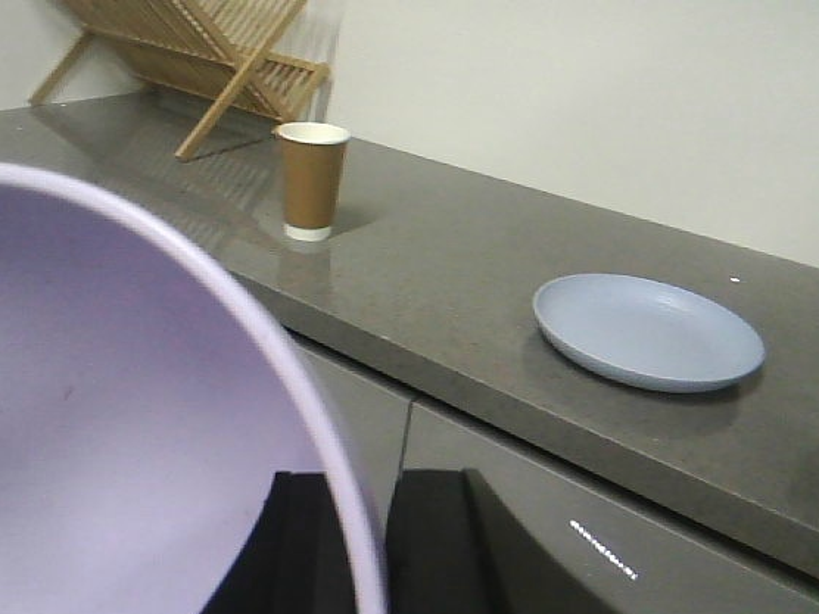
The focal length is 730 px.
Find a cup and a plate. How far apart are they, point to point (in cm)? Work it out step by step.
Cup: pixel (311, 146), depth ≈ 85.7 cm
Plate: pixel (648, 334), depth ≈ 77.6 cm
Difference across the image ≈ 42.5 cm
Depth difference = 85.7 − 77.6 = 8.1 cm
Straight-line distance = √(difference across the image² + depth difference²) = √(42.5² + 8.1²) = 43.3 cm
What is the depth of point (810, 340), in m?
0.813
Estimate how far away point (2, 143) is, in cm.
117.1
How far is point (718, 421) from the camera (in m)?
0.653
